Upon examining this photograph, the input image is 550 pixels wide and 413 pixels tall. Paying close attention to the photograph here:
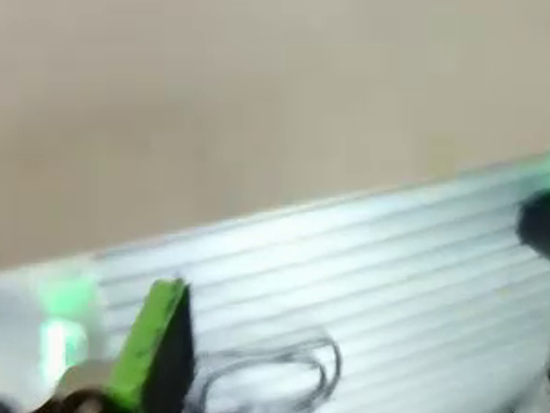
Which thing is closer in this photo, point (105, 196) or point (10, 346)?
point (105, 196)

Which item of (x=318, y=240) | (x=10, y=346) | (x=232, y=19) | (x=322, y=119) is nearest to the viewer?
(x=232, y=19)

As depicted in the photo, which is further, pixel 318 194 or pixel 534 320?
pixel 534 320

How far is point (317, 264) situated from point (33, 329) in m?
0.304

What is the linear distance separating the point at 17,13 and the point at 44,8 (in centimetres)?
1.9

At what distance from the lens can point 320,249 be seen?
2.323ft

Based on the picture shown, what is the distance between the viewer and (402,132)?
509 millimetres

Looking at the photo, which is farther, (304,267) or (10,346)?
(304,267)

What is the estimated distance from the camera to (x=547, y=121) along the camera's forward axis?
0.542 metres

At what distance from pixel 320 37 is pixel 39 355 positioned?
0.379 m

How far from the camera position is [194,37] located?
0.435m

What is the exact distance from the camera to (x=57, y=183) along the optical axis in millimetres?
453

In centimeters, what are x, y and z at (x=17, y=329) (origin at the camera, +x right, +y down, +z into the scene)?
(-24.1, 11.8, 58.4)

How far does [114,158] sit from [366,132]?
189mm

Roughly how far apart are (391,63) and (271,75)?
0.094 m

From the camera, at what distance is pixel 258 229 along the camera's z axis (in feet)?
2.217

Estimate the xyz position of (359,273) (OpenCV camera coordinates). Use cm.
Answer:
(9.3, 7.5, 73.7)

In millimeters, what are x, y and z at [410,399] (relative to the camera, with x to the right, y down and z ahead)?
(175, 260, 848)

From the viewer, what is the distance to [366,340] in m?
0.782

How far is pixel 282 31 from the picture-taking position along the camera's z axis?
1.473 feet

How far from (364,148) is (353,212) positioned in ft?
0.666

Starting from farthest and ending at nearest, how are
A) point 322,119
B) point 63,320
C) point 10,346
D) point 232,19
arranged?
point 63,320 > point 10,346 > point 322,119 > point 232,19

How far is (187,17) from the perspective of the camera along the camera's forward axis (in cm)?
42.8
